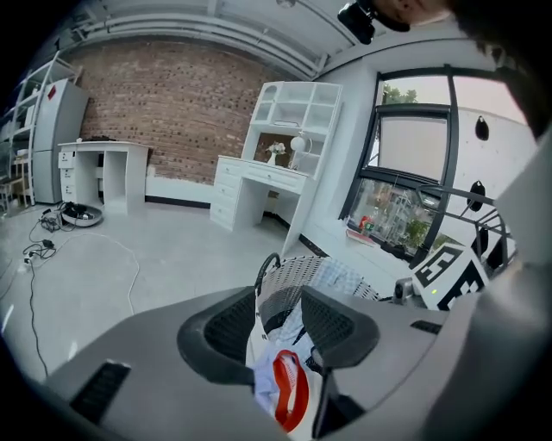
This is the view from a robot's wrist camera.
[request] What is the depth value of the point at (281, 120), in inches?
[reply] 56.9 in
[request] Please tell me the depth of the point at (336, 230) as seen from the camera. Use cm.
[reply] 121.2 cm
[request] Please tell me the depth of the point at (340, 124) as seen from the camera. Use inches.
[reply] 48.2 in
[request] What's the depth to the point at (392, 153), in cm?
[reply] 109.8 cm
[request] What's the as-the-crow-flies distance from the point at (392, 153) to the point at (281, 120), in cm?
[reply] 140.9 cm
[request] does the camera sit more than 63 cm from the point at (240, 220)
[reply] yes
